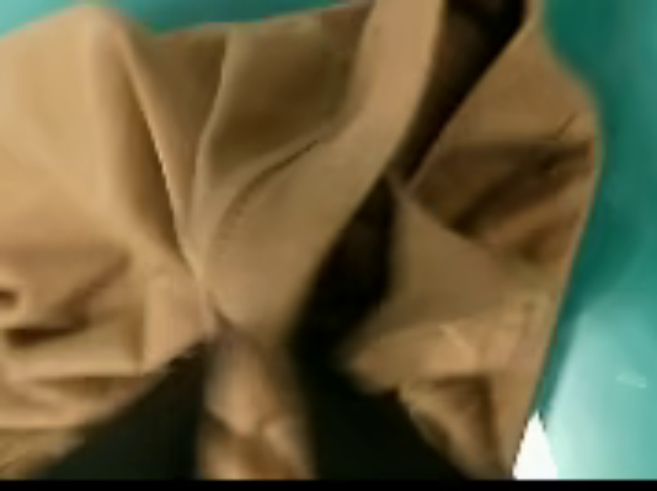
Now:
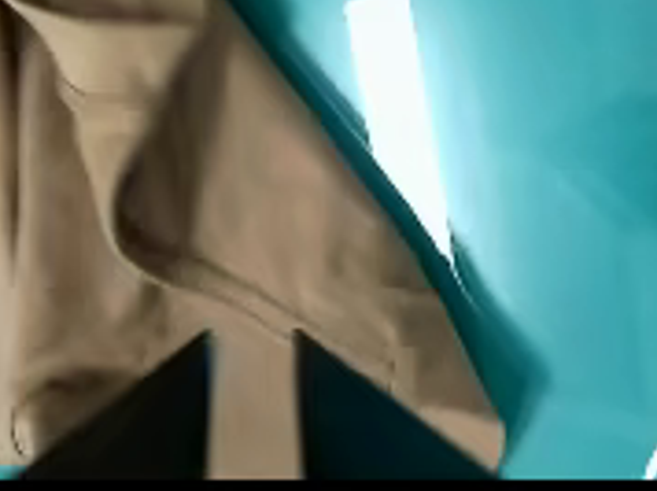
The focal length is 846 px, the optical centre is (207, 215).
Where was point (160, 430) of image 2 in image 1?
on the gripper
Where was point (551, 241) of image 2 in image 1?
out of view
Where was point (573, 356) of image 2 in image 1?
out of view
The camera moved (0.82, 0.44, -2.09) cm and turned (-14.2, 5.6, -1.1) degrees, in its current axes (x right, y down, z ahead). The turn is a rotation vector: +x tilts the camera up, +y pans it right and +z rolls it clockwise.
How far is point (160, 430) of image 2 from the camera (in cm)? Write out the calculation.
In image 1: it moves with the camera, so can't triangulate
Depth by eye ≈ 12.0 cm
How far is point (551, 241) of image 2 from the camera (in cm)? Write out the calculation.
In image 1: out of view, so can't triangulate
Depth by eye ≈ 24.5 cm
